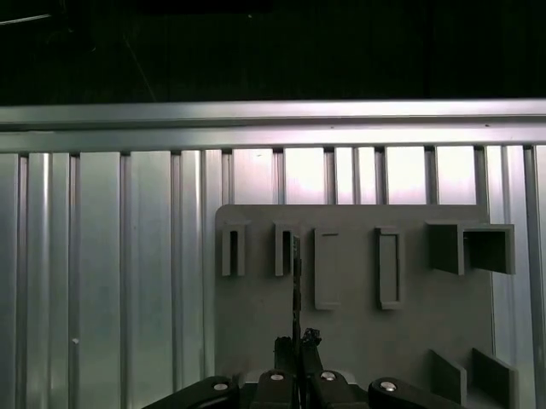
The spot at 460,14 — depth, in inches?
43.2
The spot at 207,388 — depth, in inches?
4.0
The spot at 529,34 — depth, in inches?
43.3
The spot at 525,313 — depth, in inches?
10.3
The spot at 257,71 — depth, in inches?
42.5
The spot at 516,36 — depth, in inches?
43.2
